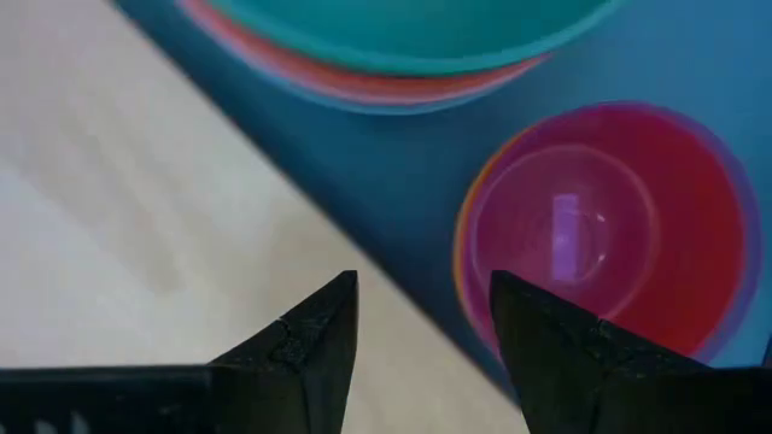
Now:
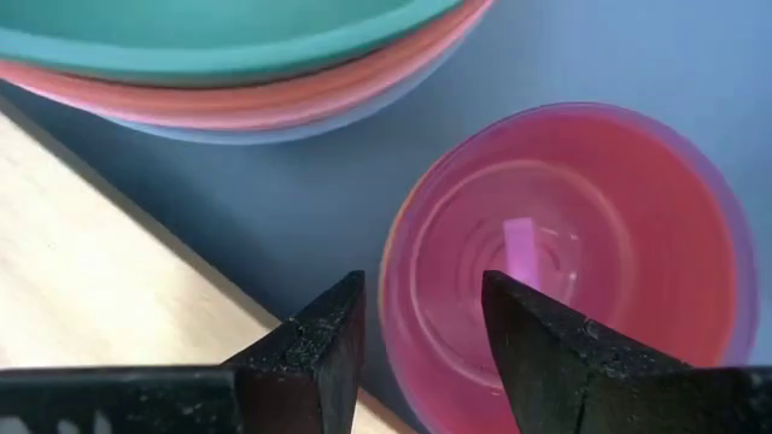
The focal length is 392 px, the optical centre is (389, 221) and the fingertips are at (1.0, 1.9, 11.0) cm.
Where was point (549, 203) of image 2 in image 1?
[591, 182]
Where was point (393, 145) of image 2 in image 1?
[468, 126]
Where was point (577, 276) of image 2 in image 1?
[609, 247]
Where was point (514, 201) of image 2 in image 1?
[562, 180]
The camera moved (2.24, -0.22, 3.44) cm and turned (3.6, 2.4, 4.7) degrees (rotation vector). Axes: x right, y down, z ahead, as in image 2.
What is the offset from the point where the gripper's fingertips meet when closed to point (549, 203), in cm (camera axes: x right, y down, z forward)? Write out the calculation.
Same point in image 1: (591, 182)
Lens distortion: small
Without the rotation = (591, 182) rotated by (-3.6, -2.4, -4.7) degrees = (567, 192)
Disparity in x = 567 - 549 = 18 px
Pixels from centre = 567 - 389 = 178 px
Depth = (focal length * move right - pixels from centre * move ahead) / disparity = (392 * 2.24 - 178 * 3.44) / 18 = (878.08 - 612.32) / 18 = 265.76 / 18 = 14.8 cm
Right of the camera = (x - centre x) * depth / focal length = (549 - 389) * 14.8 / 392 = 6.0 cm
Down from the camera = (y - centre y) * depth / focal length = (203 - 221) * 14.8 / 392 = -0.7 cm
From the fingertips = (right, down, depth) - fingertips = (6.0, -0.7, 14.8) - (1.0, 1.9, 11.0) = (5.0, -2.6, 3.8) cm
If I closed now, would that point be between the fingertips? no
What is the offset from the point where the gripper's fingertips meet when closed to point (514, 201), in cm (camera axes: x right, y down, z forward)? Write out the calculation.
Same point in image 1: (562, 180)
Lens distortion: small
Without the rotation = (562, 180) rotated by (-3.6, -2.4, -4.7) degrees = (539, 192)
Disparity in x = 539 - 514 = 25 px
Pixels from centre = 539 - 389 = 150 px
Depth = (focal length * move right - pixels from centre * move ahead) / disparity = (392 * 2.24 - 150 * 3.44) / 25 = (878.08 - 516) / 25 = 362.08 / 25 = 14.5 cm
Right of the camera = (x - centre x) * depth / focal length = (514 - 389) * 14.5 / 392 = 4.6 cm
Down from the camera = (y - centre y) * depth / focal length = (201 - 221) * 14.5 / 392 = -0.7 cm
From the fingertips = (right, down, depth) - fingertips = (4.6, -0.7, 14.5) - (1.0, 1.9, 11.0) = (3.6, -2.6, 3.5) cm
If I closed now, would that point be between the fingertips? no
